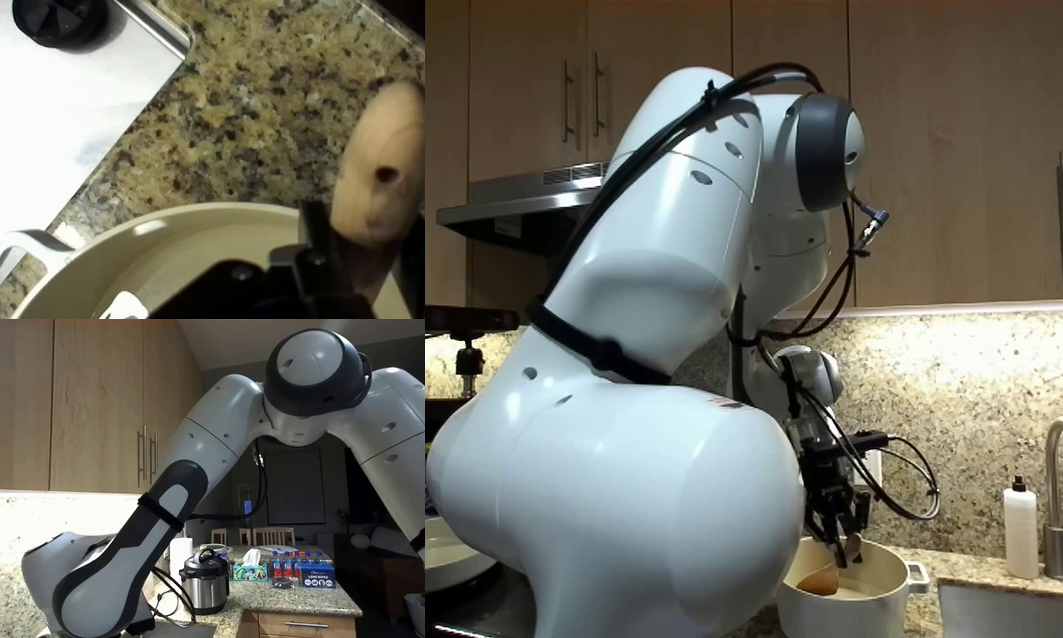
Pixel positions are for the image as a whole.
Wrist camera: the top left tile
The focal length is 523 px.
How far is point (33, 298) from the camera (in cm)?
23.7
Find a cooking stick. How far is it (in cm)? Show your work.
Location: (381, 198)
Edges: (337, 175), (421, 203)
Apparent span = √((421 - 337)² + (203 - 175)²) = 89 px
True span ≈ 2.3 cm
Depth = focal length · true span / apparent span = 523 · 2.3 / 89 = 13.5 cm
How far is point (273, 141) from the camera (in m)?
0.337
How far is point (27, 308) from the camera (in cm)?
23.9
